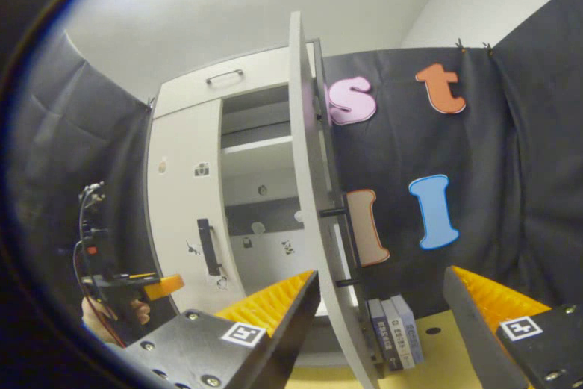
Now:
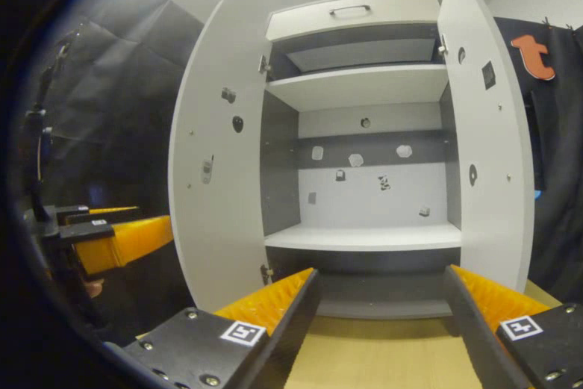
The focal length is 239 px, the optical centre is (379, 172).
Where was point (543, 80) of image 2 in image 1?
[452, 113]
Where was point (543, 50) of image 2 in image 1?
[452, 78]
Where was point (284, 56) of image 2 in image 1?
hidden
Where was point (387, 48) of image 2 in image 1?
[268, 110]
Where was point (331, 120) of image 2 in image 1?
[230, 189]
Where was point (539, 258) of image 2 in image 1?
hidden
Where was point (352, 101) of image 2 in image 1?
[242, 170]
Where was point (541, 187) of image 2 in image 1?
[460, 228]
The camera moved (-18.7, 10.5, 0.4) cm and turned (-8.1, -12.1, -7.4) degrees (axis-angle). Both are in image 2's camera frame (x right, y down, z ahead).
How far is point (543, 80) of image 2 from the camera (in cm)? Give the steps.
Match in image 1: (452, 113)
Lens distortion: too large to triangulate
Depth by eye ≈ 77.4 cm
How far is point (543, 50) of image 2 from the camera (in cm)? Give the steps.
Match in image 1: (452, 78)
Lens distortion: too large to triangulate
Depth by eye ≈ 77.0 cm
